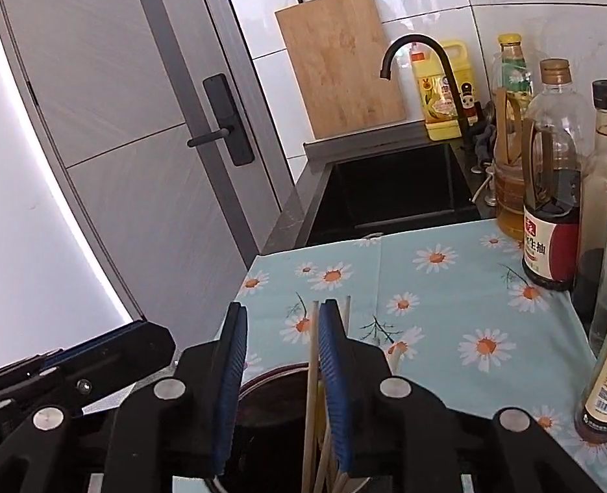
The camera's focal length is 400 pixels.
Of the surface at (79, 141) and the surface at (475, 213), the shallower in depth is the surface at (475, 213).
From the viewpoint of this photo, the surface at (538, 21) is 43.6 centimeters away.
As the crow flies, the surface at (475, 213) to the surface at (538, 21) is 33.5 centimeters.
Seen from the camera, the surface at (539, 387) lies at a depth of 31.9 centimeters.
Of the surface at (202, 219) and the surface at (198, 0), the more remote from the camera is the surface at (202, 219).
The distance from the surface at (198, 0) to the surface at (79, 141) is 69.0 centimeters.
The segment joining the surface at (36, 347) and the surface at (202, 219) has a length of 81.9 centimeters.
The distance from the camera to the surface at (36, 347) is 122.3 centimeters.
